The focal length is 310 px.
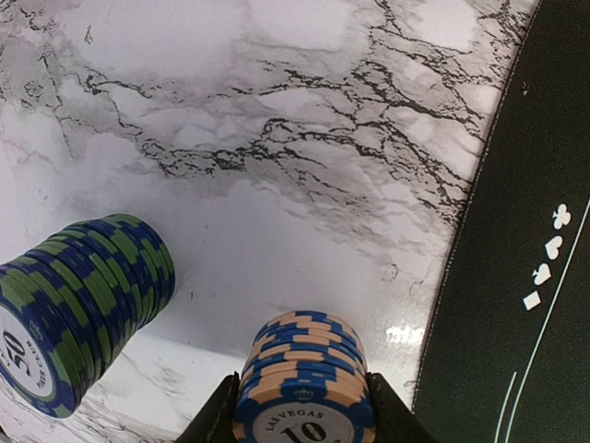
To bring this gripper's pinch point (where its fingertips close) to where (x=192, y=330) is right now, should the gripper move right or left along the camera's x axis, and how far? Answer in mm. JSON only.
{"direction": "left", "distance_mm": 41}

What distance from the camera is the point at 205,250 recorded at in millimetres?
97

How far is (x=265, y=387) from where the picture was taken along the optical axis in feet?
0.227

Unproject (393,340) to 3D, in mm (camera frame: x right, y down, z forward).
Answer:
(32, 39, 101)

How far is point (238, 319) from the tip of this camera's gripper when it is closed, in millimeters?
33

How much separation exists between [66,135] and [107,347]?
3.15 inches

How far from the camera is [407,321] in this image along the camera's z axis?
99 mm

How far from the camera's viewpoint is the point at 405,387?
0.349ft

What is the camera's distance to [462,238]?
88mm

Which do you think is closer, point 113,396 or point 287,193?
point 287,193

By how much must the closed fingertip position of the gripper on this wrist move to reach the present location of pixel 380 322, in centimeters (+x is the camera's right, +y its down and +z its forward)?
(2.6, -2.1, 0.7)

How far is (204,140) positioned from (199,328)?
65mm

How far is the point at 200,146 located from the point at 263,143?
0.77 inches

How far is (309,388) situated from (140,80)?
0.103 meters

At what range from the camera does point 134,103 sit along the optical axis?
0.087m

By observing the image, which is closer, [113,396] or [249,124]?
[249,124]

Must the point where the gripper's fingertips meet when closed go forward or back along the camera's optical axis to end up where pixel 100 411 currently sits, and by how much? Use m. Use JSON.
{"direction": "forward", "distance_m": 0.034}

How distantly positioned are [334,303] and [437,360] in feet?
0.152

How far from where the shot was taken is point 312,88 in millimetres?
83

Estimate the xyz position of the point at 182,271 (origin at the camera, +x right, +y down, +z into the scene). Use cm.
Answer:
(-4.0, 1.5, 10.0)

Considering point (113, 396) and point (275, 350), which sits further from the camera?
point (113, 396)

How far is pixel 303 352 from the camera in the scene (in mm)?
80

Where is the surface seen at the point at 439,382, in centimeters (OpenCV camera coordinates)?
(5.4, 6.0, 10.3)

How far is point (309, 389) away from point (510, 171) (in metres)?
0.086

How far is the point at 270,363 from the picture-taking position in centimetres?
7.7
